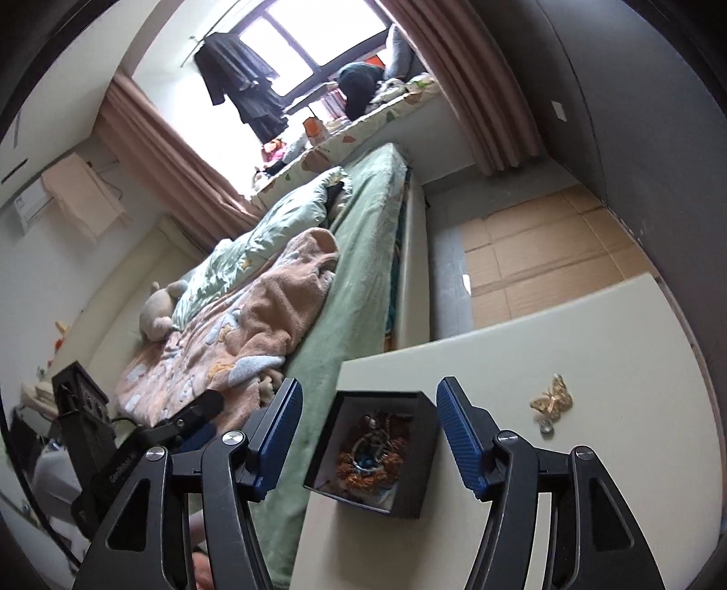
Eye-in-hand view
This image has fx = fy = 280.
1. Estimate the distance that separates pixel [569, 338] and pixel [576, 169]. [centimeters]
122.8
2. Of pixel [197, 403] and pixel [559, 155], which lies nearer to the camera?
pixel [197, 403]
3. In this picture, how far from the camera is pixel [576, 169], in centimeters?
90.0
